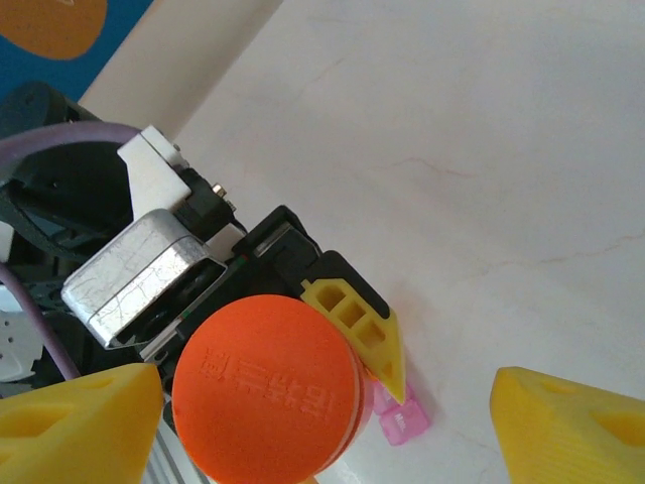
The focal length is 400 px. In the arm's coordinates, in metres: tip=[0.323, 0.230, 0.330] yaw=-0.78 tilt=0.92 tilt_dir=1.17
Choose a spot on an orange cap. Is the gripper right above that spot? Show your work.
Orange cap: at (269, 390)
Spot straight below the gripper: (333, 384)
Offset right in the image ≈ -0.014 m
Offset up in the image ≈ -0.001 m
Image right, in the arm's axes = (cos(yaw), sin(yaw)) = (cos(-0.78), sin(-0.78)) = (0.711, -0.703)
Image up, in the arm's axes = (-sin(yaw), cos(yaw)) = (0.703, 0.711)
Move = offset right × image right + offset up × image up = -0.014 × (0.711, -0.703) + (-0.001) × (0.703, 0.711) = (-0.011, 0.009) m
Target = tip + move = (0.323, 0.230) + (-0.011, 0.009) = (0.312, 0.239) m
Length of the move = √((-0.011)² + 0.009²) = 0.014 m
Lined up (within 0.02 m)? 0.014 < 0.02, so yes
